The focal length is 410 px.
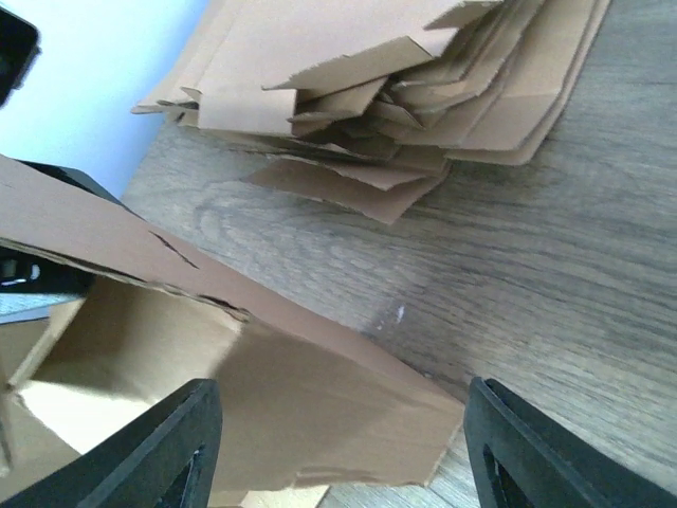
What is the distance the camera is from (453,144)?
0.893 ft

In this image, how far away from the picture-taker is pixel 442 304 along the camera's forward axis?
26.3 centimetres

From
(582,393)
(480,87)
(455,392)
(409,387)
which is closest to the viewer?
(409,387)

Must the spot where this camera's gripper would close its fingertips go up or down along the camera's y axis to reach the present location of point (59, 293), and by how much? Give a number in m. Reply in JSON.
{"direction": "up", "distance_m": 0.021}

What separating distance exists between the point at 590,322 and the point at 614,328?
10 millimetres

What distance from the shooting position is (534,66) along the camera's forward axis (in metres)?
0.279

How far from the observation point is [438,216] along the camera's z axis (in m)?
0.289

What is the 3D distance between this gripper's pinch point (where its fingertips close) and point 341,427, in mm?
63

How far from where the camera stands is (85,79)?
23.28 inches

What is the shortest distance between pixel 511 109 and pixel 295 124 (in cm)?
14.3

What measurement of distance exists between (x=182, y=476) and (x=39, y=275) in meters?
0.100

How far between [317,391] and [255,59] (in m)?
0.357

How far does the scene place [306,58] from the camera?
0.354m

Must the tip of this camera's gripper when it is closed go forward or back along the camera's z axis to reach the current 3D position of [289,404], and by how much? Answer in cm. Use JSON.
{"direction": "forward", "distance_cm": 3.3}

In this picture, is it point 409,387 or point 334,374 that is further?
point 409,387

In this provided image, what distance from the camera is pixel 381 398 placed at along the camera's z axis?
16.0 cm

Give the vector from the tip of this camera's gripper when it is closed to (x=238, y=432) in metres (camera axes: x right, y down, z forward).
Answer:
(-0.030, 0.017, 0.023)

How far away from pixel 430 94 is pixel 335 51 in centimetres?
9.2

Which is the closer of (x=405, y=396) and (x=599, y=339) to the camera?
(x=405, y=396)

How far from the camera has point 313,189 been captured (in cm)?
31.2

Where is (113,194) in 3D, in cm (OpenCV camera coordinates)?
(-35.8, -9.6, 65.8)

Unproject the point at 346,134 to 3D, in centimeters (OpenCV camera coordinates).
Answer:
(0.8, -9.2, 32.0)

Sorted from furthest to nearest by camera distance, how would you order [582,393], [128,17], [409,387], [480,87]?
[128,17] → [480,87] → [582,393] → [409,387]

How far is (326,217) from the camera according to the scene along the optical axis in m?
0.350

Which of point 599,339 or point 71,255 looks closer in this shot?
point 71,255

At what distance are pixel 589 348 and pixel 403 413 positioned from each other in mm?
108

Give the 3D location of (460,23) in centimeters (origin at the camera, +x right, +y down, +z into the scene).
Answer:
(7.1, -13.2, 23.5)
